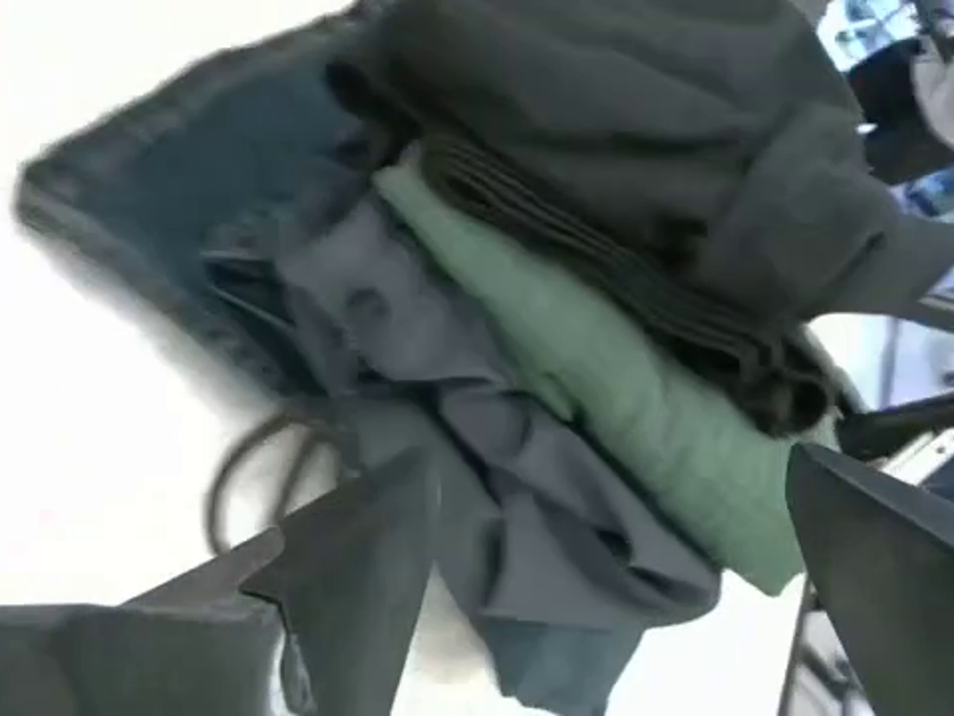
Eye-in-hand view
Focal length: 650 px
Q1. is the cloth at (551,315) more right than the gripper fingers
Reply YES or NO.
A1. NO

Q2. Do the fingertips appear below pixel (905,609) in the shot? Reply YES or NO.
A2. NO

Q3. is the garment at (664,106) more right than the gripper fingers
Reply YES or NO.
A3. YES

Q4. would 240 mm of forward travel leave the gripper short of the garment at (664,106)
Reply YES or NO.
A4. NO

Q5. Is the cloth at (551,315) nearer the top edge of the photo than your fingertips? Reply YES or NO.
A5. YES

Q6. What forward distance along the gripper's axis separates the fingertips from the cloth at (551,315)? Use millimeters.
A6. 99

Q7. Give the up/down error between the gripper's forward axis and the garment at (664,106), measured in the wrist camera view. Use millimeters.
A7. up 62

